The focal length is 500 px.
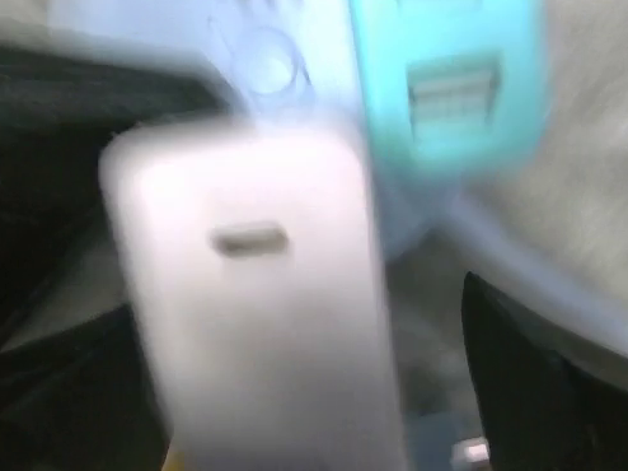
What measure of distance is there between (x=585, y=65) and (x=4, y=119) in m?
0.13

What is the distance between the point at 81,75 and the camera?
0.288 ft

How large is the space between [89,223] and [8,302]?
21mm

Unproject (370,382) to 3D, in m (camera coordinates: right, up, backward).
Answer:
(0.007, -0.018, -0.061)

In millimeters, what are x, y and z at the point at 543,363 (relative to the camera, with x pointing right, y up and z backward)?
(39, -22, -83)

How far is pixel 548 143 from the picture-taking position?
13.5 cm

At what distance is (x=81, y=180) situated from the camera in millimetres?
91

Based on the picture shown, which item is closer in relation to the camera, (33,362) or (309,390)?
(309,390)

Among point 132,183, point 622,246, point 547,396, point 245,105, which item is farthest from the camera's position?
point 622,246

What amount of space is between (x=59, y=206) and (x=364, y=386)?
2.52 inches

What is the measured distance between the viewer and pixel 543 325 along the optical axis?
0.329 feet

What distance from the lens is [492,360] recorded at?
0.12 m

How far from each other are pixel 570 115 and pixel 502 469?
0.305 feet

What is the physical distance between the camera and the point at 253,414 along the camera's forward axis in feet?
0.21

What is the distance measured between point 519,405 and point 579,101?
8.5cm

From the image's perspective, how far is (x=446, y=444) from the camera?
16.1 cm

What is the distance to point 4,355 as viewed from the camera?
0.09 meters

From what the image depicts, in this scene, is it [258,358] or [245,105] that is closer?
[258,358]

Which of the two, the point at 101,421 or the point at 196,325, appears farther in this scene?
the point at 101,421

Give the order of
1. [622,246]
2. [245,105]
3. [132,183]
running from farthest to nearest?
[622,246], [245,105], [132,183]

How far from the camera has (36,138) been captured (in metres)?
0.08

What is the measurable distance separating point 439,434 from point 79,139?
136 mm

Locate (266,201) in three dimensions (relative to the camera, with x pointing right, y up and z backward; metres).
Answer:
(-0.005, 0.004, -0.055)
